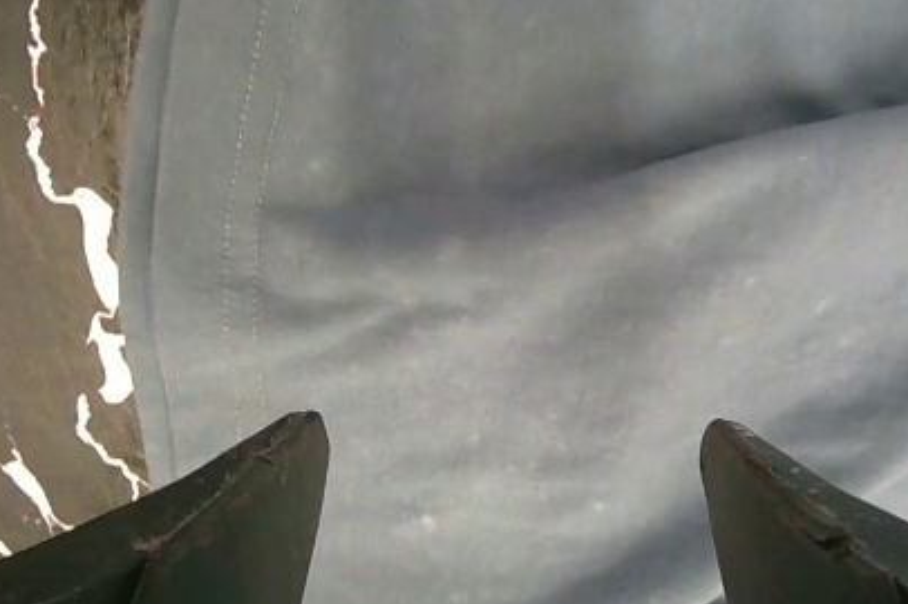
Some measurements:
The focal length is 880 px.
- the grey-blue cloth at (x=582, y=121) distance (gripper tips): 7 centimeters.
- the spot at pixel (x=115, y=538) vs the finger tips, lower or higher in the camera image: Lower.
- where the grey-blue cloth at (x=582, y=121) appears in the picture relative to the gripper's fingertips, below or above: Above.
